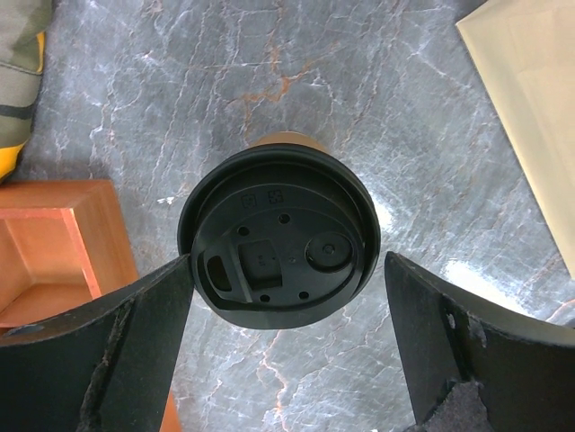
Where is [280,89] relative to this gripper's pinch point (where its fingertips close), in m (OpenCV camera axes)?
(-0.006, -0.096, 0.065)

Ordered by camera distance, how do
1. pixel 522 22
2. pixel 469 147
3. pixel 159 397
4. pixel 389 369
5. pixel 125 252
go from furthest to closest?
pixel 389 369 → pixel 125 252 → pixel 469 147 → pixel 522 22 → pixel 159 397

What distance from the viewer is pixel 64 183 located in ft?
0.784

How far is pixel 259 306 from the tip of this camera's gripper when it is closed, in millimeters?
25

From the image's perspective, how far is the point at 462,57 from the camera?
0.664ft

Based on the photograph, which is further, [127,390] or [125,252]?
[125,252]

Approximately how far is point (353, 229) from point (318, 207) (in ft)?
0.056

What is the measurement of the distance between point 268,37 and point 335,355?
0.843ft

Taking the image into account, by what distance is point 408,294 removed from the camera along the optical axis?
0.391 feet

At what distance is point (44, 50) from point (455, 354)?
260 millimetres

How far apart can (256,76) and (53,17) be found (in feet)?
0.393

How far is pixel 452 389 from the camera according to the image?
0.087 metres

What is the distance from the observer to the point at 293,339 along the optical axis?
0.306 metres

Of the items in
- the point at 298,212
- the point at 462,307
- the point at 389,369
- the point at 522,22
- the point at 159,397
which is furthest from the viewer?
the point at 389,369

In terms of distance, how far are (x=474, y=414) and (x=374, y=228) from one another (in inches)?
3.21

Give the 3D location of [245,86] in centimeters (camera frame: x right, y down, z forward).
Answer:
(-2.9, -7.9, 21.4)

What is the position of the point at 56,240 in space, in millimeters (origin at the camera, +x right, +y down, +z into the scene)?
(-179, 18, 264)

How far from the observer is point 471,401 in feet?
0.254

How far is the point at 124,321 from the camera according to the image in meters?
0.088

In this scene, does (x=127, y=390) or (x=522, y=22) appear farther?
(x=522, y=22)

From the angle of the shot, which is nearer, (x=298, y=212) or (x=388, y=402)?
(x=298, y=212)

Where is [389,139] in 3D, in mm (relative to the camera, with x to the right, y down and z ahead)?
(62, -50, 225)

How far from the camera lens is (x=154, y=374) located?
0.106 m

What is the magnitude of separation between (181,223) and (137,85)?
11.8 centimetres

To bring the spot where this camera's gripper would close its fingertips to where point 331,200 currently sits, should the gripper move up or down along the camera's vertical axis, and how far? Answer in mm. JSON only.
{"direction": "up", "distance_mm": 25}

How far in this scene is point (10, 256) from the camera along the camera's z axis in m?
0.262

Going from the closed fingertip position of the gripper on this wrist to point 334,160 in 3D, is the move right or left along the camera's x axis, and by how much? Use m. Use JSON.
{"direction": "right", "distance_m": 0.019}
